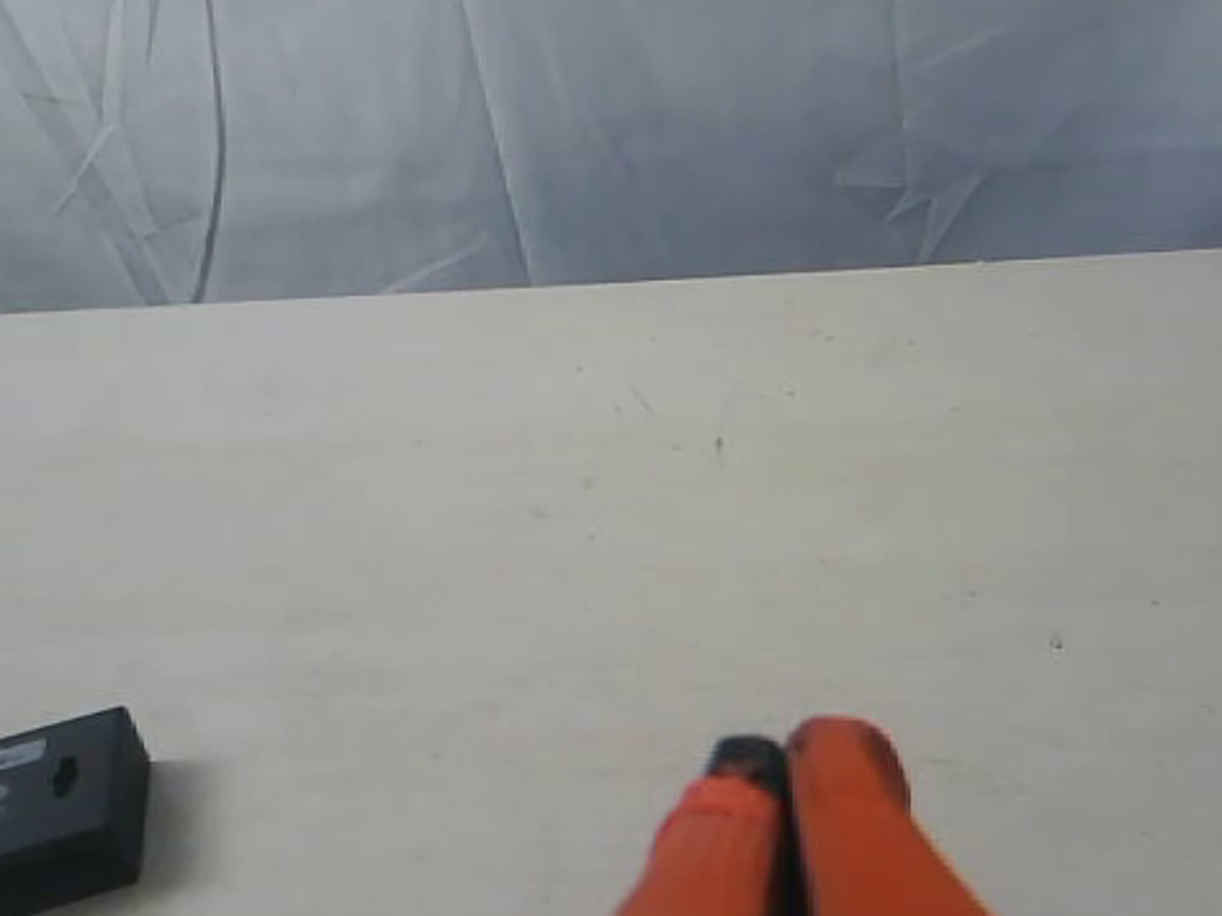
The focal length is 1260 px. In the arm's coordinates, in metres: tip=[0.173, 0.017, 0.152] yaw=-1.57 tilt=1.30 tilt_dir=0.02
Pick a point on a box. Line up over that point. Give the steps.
Box: pixel (34, 814)
Going straight down, the gripper lands: below the image
Error right in the image: about -0.209 m
Error up in the image: about 0.153 m
Image right, in the arm's axes = (cos(yaw), sin(yaw)) = (cos(-1.57), sin(-1.57)) = (0.001, -1.000)
Image up, in the arm's axes = (-sin(yaw), cos(yaw)) = (1.000, 0.001)
Move = error right * image right + error up * image up = -0.209 * (0.001, -1.000) + 0.153 * (1.000, 0.001) = (0.153, 0.209) m
Goal = tip + move = (0.173, 0.017) + (0.153, 0.209) = (0.326, 0.226) m
Length of the move = sqrt(0.153^2 + 0.209^2) = 0.259 m
Lined up before the move (within 0.02 m)? 0.259 >= 0.02, so no
